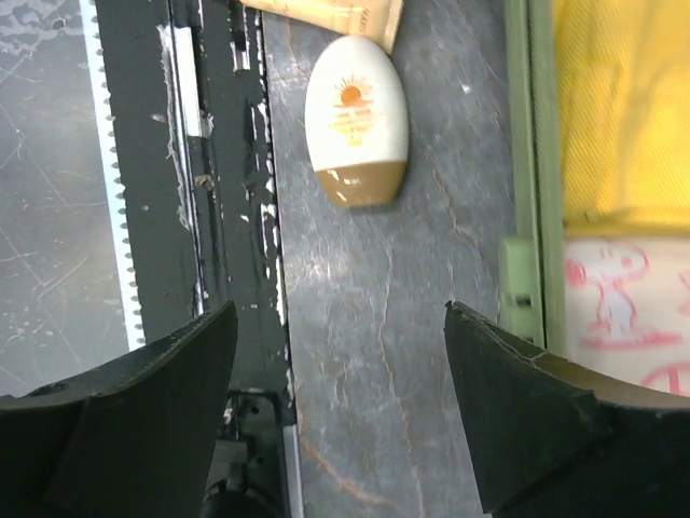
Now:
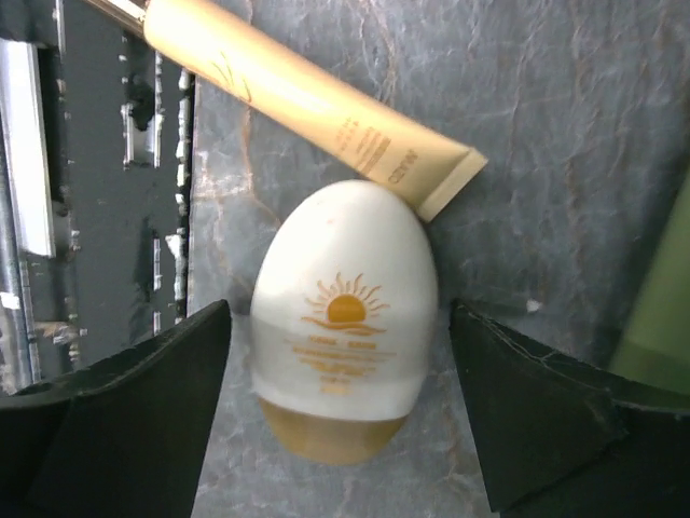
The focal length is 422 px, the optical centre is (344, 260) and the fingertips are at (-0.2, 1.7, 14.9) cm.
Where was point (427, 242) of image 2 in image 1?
[388, 57]
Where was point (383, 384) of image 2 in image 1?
[381, 134]
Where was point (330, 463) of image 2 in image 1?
[365, 203]
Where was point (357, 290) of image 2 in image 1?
[353, 82]
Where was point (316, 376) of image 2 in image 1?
[343, 137]
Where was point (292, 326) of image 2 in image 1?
[325, 115]
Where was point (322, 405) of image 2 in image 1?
[351, 155]
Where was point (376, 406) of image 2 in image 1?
[381, 149]
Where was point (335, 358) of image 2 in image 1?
[350, 123]
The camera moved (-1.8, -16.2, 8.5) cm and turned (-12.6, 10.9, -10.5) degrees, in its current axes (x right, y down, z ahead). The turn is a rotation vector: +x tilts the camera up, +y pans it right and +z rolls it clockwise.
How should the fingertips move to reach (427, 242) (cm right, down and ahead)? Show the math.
Match in image 1: (388, 57)
Lens distortion: small
With the camera's turn undone = (388, 57) rotated by (12.6, -10.9, 10.5) degrees = (359, -63)
Parallax in y = -63 − 242 = -305 px
Pixels from centre = -63 − 260 = -323 px
Depth = (focal length × move down − pixels from centre × move ahead) ÷ parallax = (422 × (-16.2) − (-323) × 8.5) ÷ (-305) = (-6836.4 − (-2745.5)) ÷ (-305) = -4090.9 ÷ (-305) = 13.4 cm
Right of the camera = (x − centre x) × depth ÷ focal length = (427 − 344) × 13.4 ÷ 422 = 2.6 cm
Down from the camera = (y − centre y) × depth ÷ focal length = (242 − 260) × 13.4 ÷ 422 = -0.6 cm
Offset = (right, down, depth) − fingertips = (2.6, -0.6, 13.4) − (-0.2, 1.7, 14.9) = (2.8, -2.3, -1.5) cm
Is that point where the fingertips would close? no
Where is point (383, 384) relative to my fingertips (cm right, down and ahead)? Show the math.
Match in image 1: (381, 134)
Lens distortion: small
With the camera's turn undone = (381, 134) rotated by (12.6, -10.9, 10.5) degrees = (334, 27)
Parallax in y = 27 − 384 = -357 px
Pixels from centre = 27 − 260 = -233 px
Depth = (focal length × move down − pixels from centre × move ahead) ÷ parallax = (422 × (-16.2) − (-233) × 8.5) ÷ (-357) = (-6836.4 − (-1980.5)) ÷ (-357) = -4855.9 ÷ (-357) = 13.6 cm
Right of the camera = (x − centre x) × depth ÷ focal length = (383 − 344) × 13.6 ÷ 422 = 1.3 cm
Down from the camera = (y − centre y) × depth ÷ focal length = (384 − 260) × 13.6 ÷ 422 = 4.0 cm
Offset = (right, down, depth) − fingertips = (1.3, 4.0, 13.6) − (-0.2, 1.7, 14.9) = (1.5, 2.3, -1.3) cm
Is that point where the fingertips would close? maybe
